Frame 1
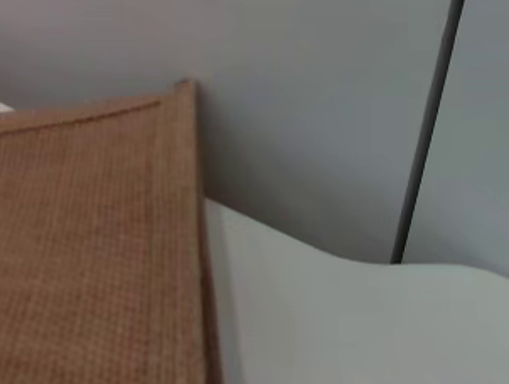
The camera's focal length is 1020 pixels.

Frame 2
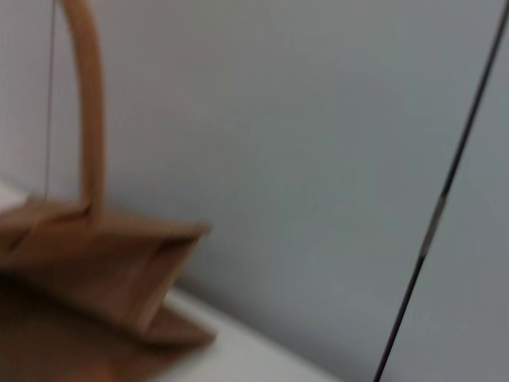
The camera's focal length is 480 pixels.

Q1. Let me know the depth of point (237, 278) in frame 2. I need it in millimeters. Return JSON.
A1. {"result_mm": 426}

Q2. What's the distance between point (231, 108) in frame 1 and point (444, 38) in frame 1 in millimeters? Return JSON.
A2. {"result_mm": 103}

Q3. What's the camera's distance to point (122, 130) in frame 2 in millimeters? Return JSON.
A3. {"result_mm": 464}

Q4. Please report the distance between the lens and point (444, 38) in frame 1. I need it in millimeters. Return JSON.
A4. {"result_mm": 312}

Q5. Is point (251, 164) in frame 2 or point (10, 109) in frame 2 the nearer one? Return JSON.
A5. {"result": "point (251, 164) in frame 2"}

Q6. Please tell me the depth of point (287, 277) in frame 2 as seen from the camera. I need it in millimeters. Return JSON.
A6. {"result_mm": 397}

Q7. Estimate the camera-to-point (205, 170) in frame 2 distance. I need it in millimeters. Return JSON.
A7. {"result_mm": 421}

